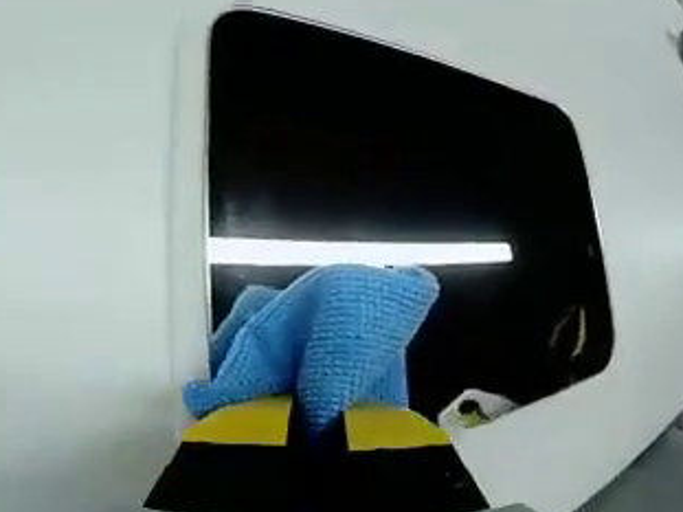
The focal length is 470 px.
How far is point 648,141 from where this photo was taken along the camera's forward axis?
371mm

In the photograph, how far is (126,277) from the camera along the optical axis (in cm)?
12.3

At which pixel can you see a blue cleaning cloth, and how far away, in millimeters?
(321, 326), 121 millimeters

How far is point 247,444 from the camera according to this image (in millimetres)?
94

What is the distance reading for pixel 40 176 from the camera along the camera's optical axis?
0.113 meters

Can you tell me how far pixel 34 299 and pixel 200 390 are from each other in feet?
0.174

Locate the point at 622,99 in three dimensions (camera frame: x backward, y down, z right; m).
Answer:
(-0.354, -0.135, 0.262)

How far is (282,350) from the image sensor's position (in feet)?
0.406

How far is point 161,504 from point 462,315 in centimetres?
13.9

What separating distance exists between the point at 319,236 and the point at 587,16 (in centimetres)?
39.5

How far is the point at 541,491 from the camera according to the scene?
19.7 centimetres

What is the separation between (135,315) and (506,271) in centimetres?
15.5

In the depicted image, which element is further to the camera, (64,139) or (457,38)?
(457,38)

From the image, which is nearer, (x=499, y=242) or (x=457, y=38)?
(x=499, y=242)

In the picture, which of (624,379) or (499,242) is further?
(624,379)

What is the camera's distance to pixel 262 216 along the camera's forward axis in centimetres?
14.5

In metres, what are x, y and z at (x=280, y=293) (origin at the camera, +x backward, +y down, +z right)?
(-0.129, 0.010, -0.017)

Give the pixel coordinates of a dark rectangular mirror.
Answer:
[396,207]

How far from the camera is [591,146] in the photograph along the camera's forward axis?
11.34 inches
